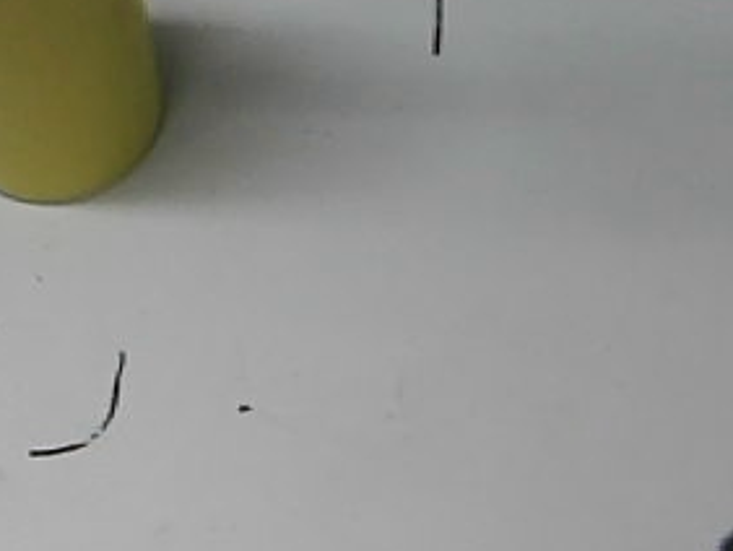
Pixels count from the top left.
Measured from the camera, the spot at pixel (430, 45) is 0.39 m away.
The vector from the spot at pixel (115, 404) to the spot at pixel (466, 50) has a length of 0.15 m.
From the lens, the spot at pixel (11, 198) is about 0.36 m away.
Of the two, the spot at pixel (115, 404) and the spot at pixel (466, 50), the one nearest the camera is the spot at pixel (115, 404).
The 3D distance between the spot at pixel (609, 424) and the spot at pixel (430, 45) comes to 0.13 m.
